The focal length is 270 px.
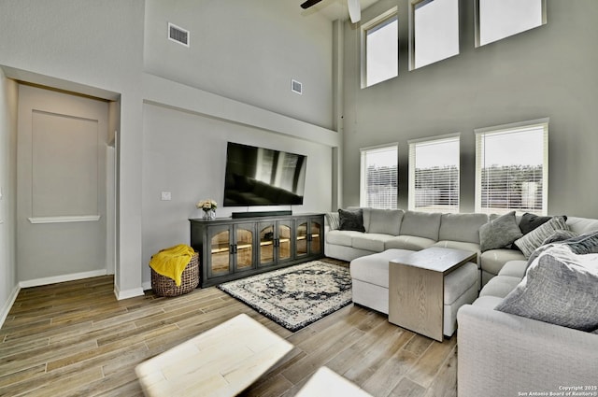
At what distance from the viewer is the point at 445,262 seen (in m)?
2.50

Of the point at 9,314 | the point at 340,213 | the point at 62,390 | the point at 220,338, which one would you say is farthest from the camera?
the point at 340,213

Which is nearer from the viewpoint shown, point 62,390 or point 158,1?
point 62,390

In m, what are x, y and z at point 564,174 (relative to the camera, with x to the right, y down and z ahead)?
(3.45, -0.31, 3.47)

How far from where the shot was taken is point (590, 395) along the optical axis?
1001 mm

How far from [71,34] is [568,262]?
4295 mm

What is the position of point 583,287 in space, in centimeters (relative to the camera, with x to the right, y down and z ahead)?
(117, 36, 110)

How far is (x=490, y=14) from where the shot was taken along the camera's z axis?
13.6ft

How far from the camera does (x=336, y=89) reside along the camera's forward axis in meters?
6.08

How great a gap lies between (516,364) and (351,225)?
3.78 metres

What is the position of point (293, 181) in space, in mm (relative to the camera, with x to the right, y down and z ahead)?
(-97, -318, 5055)

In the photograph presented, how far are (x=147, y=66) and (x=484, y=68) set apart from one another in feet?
16.1

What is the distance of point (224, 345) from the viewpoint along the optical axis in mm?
2125

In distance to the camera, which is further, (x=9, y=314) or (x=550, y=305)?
(x=9, y=314)

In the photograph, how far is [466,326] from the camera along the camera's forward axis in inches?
50.9

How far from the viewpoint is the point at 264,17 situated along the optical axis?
4793 millimetres

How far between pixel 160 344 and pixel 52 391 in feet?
2.12

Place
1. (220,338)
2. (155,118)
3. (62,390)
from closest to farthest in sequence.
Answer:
(62,390) < (220,338) < (155,118)

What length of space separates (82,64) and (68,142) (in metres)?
1.53

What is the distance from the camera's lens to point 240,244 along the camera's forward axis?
12.6ft

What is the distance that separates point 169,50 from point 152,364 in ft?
12.3

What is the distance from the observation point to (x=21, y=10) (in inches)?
96.3

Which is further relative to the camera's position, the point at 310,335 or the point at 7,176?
the point at 7,176
